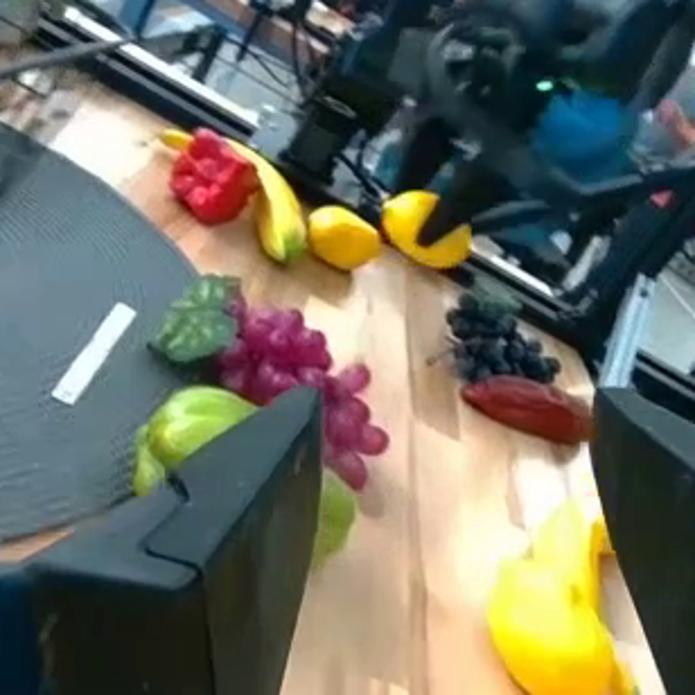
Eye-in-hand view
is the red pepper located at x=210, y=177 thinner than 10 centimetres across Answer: Yes.
